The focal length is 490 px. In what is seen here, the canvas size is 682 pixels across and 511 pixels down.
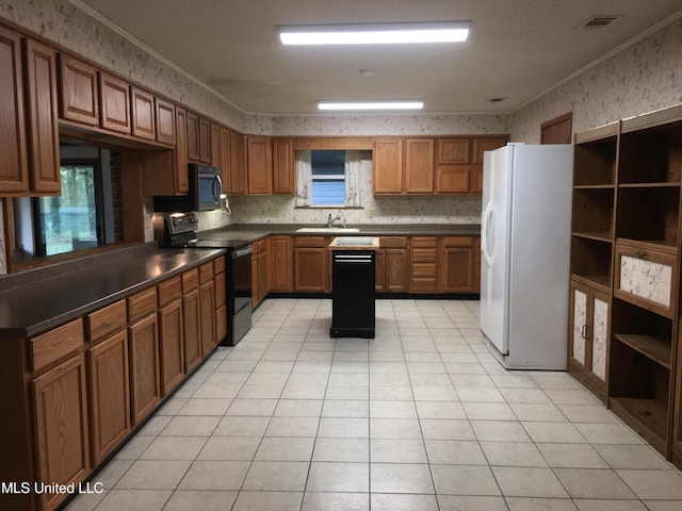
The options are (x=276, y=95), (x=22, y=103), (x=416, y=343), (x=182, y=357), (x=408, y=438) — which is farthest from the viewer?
(x=276, y=95)

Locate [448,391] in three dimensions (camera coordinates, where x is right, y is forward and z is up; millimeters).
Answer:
(770, 3547, -976)

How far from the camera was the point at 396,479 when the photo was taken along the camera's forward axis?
2410mm

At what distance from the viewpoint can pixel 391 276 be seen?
6.74m

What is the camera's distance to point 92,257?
336cm

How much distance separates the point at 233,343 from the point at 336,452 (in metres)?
2.20

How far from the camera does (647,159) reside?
3.19 m

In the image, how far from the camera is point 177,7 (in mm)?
3055

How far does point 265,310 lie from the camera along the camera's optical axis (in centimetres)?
614

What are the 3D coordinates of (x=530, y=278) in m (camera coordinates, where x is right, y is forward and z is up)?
(1.50, 3.92, -0.18)

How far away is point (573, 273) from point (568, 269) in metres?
0.05

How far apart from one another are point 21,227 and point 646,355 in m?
3.80

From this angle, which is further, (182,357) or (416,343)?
(416,343)

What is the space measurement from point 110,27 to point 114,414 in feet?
8.24

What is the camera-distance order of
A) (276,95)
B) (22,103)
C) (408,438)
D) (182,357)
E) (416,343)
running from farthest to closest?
1. (276,95)
2. (416,343)
3. (182,357)
4. (408,438)
5. (22,103)

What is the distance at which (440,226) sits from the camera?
723cm

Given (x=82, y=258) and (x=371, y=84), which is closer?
(x=82, y=258)

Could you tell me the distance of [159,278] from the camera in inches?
119

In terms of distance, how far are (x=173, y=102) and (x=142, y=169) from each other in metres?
0.64

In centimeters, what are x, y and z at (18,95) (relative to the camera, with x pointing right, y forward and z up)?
(-154, 236, 77)

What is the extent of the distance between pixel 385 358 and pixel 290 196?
374 cm

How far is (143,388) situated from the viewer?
2873 mm

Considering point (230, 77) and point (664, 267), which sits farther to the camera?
point (230, 77)
